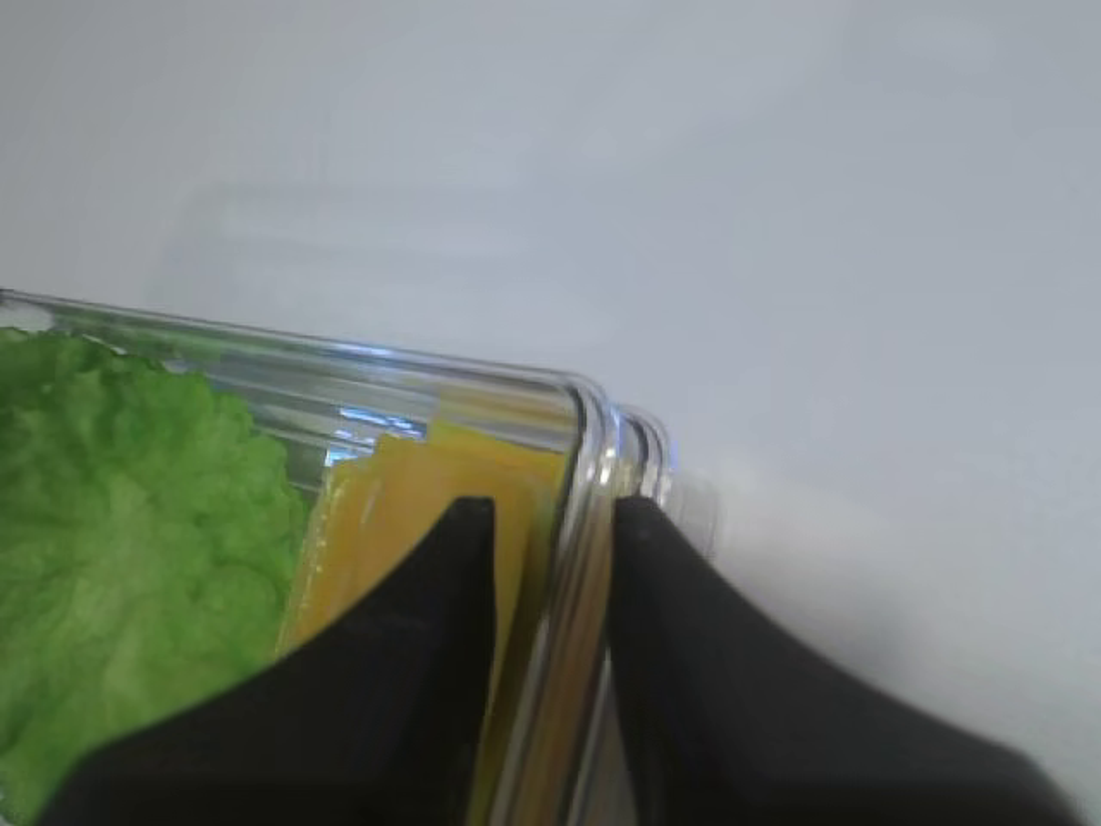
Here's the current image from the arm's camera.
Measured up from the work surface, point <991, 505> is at 0.0 centimetres.
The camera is 17.8 centimetres above the work surface.
